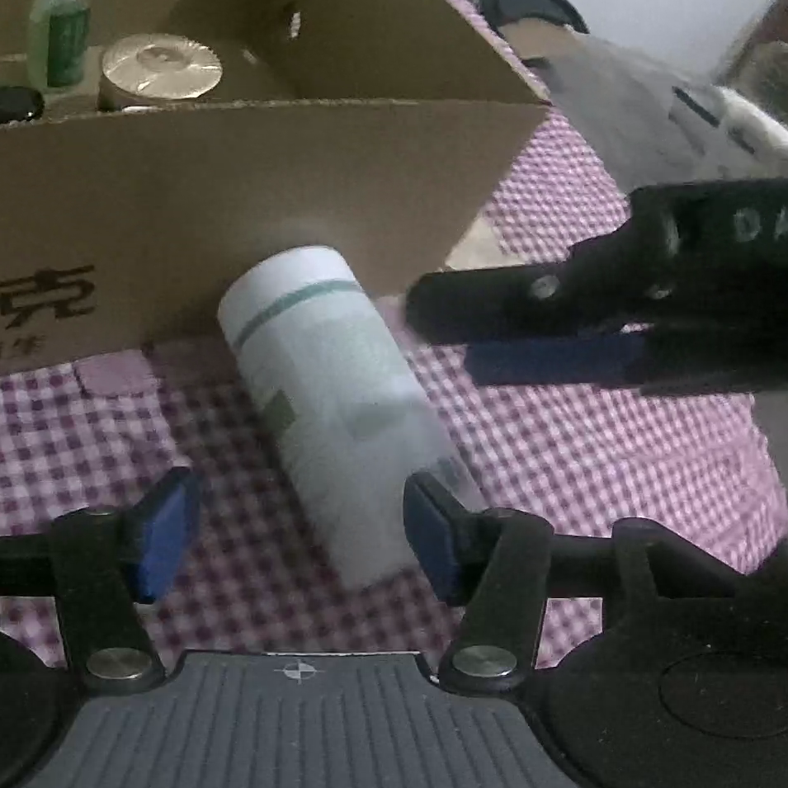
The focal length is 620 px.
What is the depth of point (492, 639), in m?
0.068
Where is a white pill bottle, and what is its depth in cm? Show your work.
Position in the image: (339, 400)
Edge pixels: (277, 446), (411, 372)
Span in the image = sqrt((411 - 277)**2 + (446 - 372)**2) = 153 px
Actual span ~ 4.6 cm
Distance = focal length * actual span / span in the image = 620 * 4.6 / 153 = 18.6 cm
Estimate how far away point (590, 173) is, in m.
0.389
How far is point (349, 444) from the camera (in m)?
0.170
